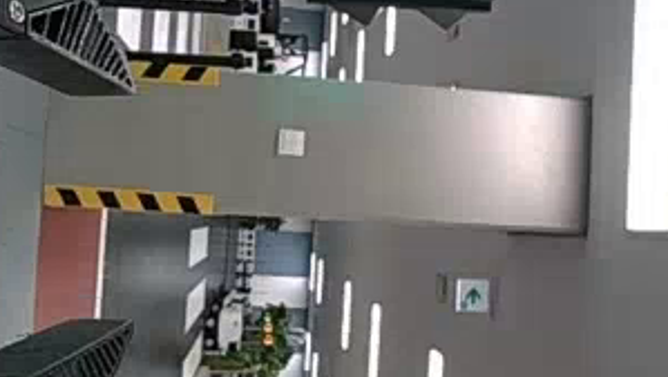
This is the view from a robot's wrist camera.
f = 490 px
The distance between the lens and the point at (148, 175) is 88.0 in.
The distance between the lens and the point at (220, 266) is 416.8 in.
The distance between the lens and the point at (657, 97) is 83.1 in.
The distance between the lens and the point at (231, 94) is 91.2 in.
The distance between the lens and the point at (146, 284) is 170.6 in.
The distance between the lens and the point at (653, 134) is 83.2 in.
